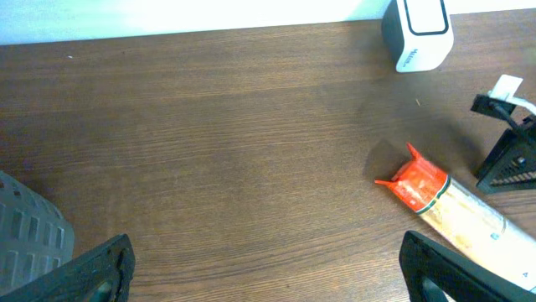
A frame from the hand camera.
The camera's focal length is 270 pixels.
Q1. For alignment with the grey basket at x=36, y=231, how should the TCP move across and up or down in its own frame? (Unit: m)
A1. 0.223 left, then 0.110 down

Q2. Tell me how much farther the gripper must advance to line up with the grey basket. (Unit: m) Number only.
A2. 0.127

